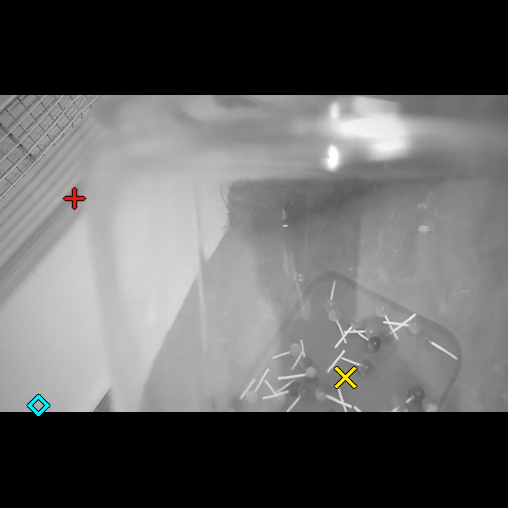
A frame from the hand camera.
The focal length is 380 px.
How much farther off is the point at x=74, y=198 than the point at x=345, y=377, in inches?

8.5

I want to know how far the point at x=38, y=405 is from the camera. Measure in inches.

22.7

